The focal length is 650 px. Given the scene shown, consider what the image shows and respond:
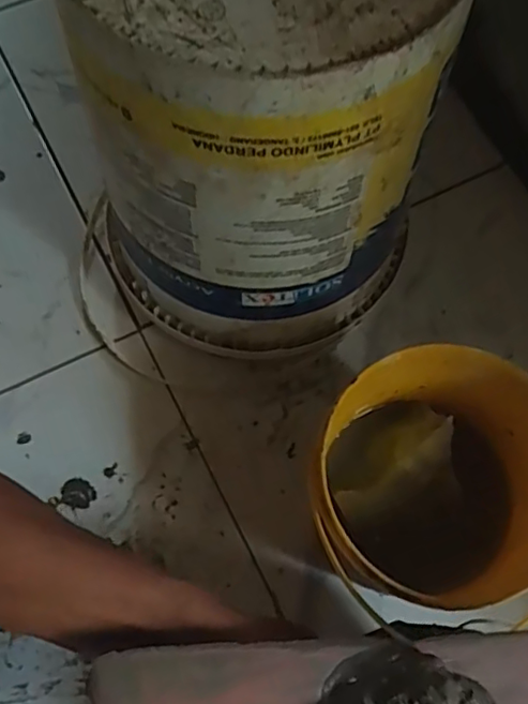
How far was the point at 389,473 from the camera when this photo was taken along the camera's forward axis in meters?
0.54

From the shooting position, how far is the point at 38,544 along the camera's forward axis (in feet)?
1.05

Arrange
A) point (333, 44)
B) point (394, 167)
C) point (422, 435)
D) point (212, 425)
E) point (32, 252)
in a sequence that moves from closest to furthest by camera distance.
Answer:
1. point (333, 44)
2. point (394, 167)
3. point (422, 435)
4. point (212, 425)
5. point (32, 252)

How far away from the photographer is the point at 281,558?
0.60 meters

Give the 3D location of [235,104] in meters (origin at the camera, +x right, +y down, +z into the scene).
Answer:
(-0.016, -0.135, 0.362)

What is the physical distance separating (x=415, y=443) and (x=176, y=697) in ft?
0.99

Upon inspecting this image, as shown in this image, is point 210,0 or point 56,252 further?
point 56,252

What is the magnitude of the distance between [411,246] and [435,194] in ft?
0.27

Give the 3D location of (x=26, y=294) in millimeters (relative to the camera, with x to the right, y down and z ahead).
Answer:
(-260, -62, 706)

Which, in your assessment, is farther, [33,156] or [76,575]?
[33,156]

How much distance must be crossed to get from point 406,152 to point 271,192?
0.10m

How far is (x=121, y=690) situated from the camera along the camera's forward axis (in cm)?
29.5

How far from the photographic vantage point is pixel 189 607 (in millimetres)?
340

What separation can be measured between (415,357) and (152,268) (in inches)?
9.61

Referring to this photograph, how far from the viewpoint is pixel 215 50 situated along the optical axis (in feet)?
1.17

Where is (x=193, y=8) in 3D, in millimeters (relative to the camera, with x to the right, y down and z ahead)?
(-40, -190, 370)

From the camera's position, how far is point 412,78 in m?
0.39

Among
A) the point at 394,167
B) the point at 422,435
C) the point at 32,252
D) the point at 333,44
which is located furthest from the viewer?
the point at 32,252

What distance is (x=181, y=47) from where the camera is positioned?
0.36 meters

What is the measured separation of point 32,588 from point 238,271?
0.29m

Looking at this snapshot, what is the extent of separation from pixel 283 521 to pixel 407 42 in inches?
16.62

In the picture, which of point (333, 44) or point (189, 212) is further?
point (189, 212)

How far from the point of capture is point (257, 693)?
314 mm
